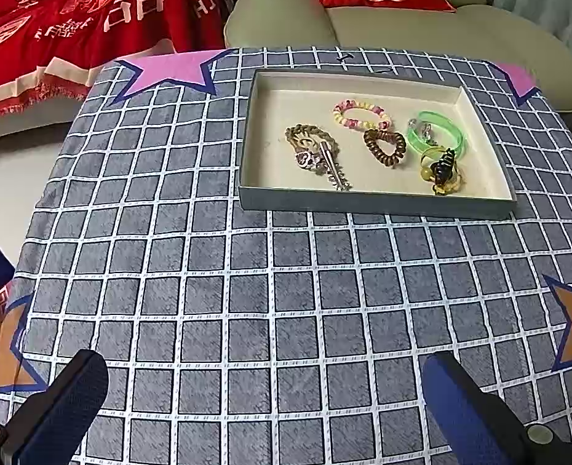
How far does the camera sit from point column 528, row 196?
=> Maybe 398 mm.
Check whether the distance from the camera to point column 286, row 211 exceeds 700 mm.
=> No
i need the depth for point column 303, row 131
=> 432 mm.
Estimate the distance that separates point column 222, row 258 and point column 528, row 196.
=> It comes to 367 mm.
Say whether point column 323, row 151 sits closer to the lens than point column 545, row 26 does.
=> Yes
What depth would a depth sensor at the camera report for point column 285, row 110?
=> Estimated at 463 mm.
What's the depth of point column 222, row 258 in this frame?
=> Looks like 346 mm.
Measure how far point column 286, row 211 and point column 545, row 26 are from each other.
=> ~1214 mm
